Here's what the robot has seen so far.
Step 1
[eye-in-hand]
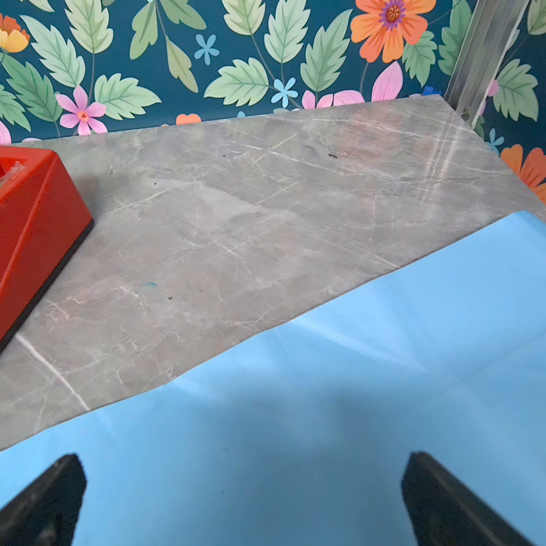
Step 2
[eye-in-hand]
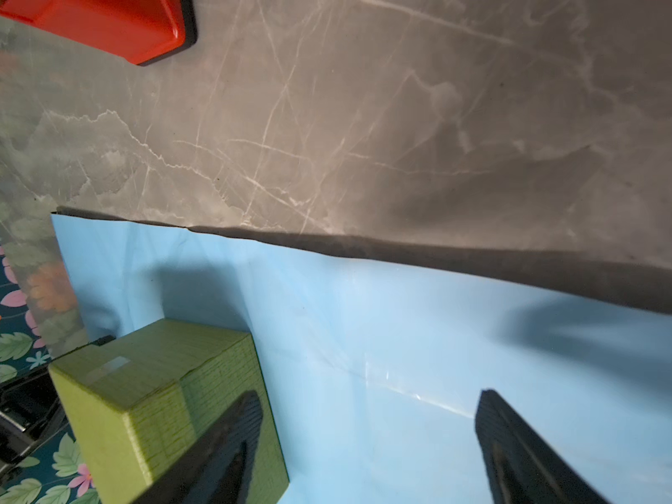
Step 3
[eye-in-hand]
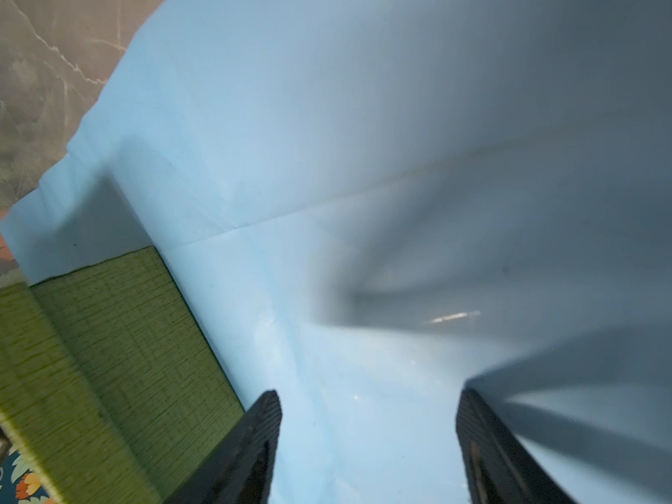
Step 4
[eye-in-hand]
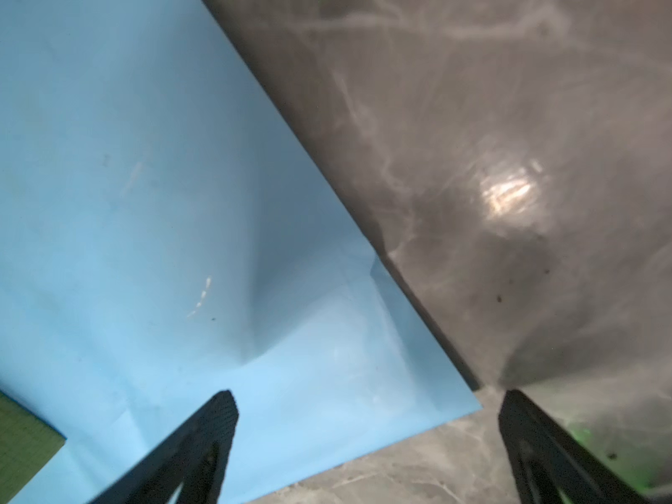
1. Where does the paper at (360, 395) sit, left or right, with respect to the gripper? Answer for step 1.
To line up with the paper at (360, 395), the gripper must shift right.
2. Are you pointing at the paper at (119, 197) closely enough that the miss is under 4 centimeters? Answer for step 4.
No
